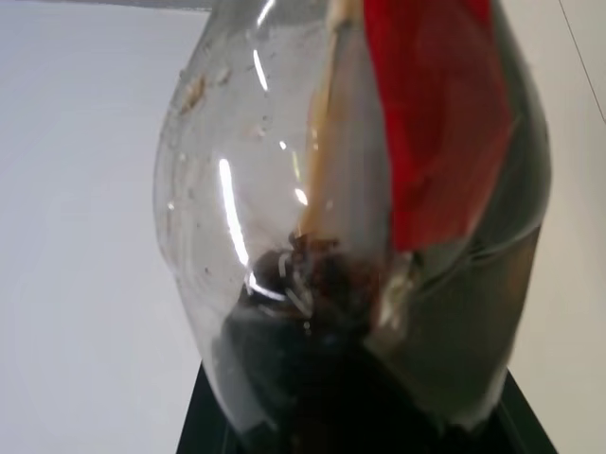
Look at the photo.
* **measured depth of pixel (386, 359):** 0.058 meters.
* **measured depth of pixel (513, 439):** 0.060 meters.
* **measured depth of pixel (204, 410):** 0.061 meters.
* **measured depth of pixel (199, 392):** 0.063 meters.
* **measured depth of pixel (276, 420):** 0.056 meters.
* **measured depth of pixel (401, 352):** 0.060 meters.
